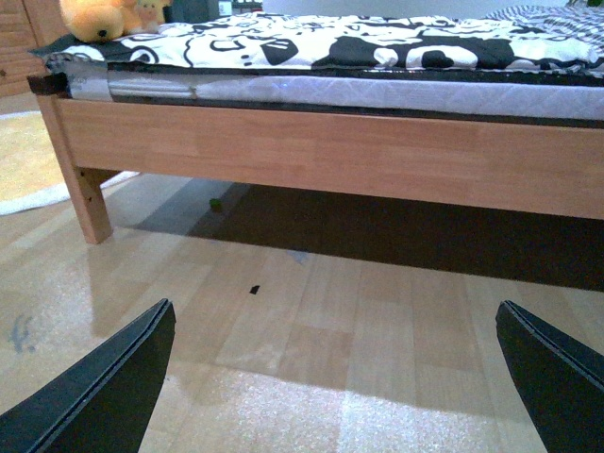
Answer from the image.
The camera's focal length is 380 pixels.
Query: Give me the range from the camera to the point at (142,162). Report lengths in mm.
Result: That's 915mm.
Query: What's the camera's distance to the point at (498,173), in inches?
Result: 29.1in.
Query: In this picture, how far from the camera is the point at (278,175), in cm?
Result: Approximately 84.9cm.
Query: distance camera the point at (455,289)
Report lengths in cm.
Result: Maybe 92.7cm.
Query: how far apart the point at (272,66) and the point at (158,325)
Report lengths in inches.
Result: Looks like 30.4in.
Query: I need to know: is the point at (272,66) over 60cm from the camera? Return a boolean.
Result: True
